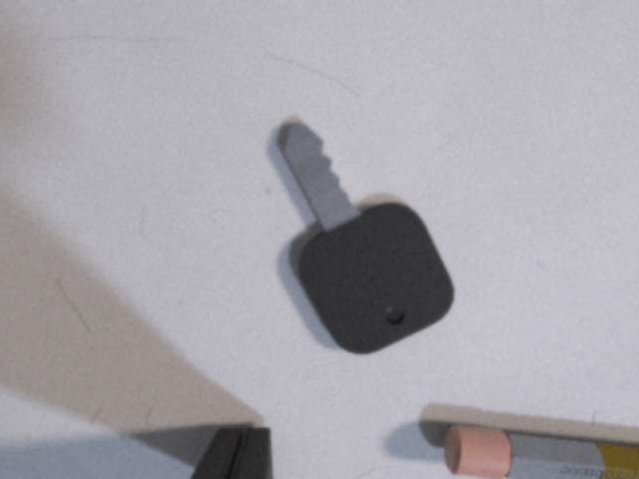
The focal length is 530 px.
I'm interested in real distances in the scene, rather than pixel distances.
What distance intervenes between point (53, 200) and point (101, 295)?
0.02m

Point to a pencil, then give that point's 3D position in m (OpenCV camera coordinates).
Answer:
[585,459], at (0.055, 0.046, 0.106)

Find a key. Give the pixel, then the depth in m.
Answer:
[365, 259], 0.102 m

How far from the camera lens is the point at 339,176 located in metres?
0.10

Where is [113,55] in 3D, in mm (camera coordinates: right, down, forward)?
(-36, -33, 97)

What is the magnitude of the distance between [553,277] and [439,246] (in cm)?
2.5

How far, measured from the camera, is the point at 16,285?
107 mm

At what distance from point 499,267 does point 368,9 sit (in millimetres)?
56

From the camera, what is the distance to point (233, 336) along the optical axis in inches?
4.31

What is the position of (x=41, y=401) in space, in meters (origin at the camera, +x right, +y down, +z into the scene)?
(-0.057, 0.034, 0.113)

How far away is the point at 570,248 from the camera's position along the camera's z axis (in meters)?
0.10

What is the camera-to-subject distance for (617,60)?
9.5cm

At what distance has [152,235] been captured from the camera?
105mm

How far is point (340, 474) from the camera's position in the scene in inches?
4.60

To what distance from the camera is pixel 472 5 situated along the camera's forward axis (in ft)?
0.31

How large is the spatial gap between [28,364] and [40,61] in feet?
0.20
